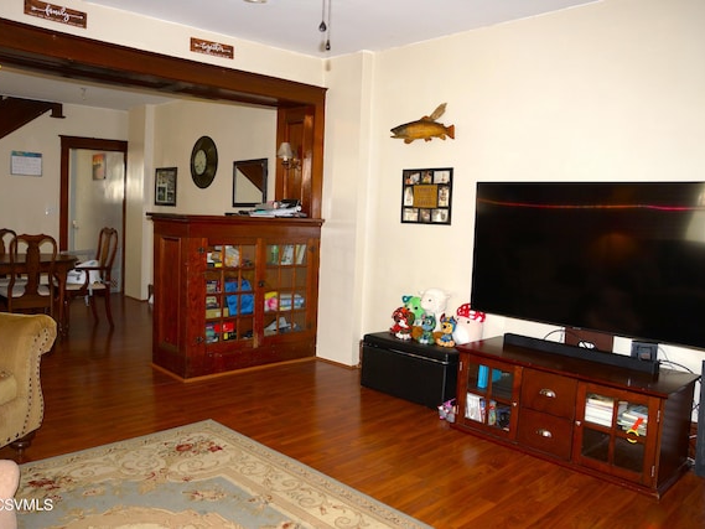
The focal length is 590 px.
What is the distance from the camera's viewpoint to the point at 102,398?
3.93 m

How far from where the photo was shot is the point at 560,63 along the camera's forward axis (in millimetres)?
3785

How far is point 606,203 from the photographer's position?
3.34 meters

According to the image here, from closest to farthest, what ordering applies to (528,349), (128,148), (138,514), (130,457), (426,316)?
(138,514) → (130,457) → (528,349) → (426,316) → (128,148)

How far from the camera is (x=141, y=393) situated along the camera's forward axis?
13.4 ft

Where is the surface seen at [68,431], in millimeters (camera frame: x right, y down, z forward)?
(-1617, 953, 3322)

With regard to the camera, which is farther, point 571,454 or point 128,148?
point 128,148

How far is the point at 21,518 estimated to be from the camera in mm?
2397

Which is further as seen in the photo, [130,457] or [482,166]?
[482,166]

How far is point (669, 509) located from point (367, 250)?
2941 mm

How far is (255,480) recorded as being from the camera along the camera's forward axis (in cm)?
285

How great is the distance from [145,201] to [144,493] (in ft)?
19.1

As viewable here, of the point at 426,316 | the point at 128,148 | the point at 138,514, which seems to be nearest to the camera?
the point at 138,514

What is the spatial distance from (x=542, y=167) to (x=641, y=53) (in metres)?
0.85

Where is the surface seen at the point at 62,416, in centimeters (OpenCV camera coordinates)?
(-177, 93, 355)

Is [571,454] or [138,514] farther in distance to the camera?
[571,454]

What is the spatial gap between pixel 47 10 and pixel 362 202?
263 cm

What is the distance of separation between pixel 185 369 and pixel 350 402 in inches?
50.7

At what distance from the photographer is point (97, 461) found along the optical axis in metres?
2.94

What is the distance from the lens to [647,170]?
3416 millimetres

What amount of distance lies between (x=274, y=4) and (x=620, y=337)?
300 centimetres

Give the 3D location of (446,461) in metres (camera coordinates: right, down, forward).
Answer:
(0.51, 1.07, 3.20)

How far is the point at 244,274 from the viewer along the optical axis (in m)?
4.74
